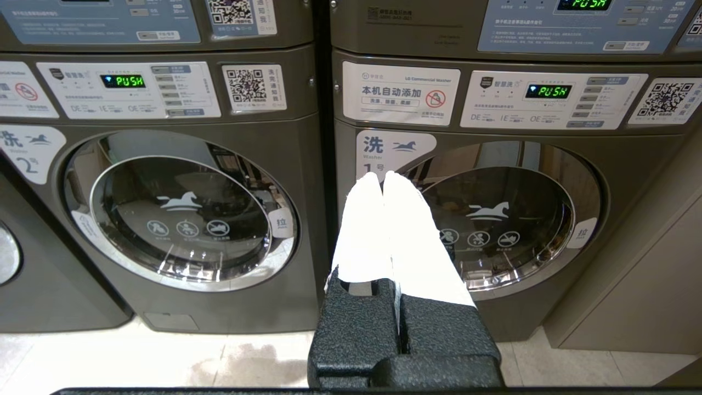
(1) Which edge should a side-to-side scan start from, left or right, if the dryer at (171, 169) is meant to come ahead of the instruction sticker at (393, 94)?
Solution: left
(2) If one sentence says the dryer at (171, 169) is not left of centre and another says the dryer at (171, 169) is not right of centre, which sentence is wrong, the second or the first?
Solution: the first
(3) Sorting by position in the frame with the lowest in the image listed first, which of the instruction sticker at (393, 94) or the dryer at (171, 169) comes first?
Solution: the dryer
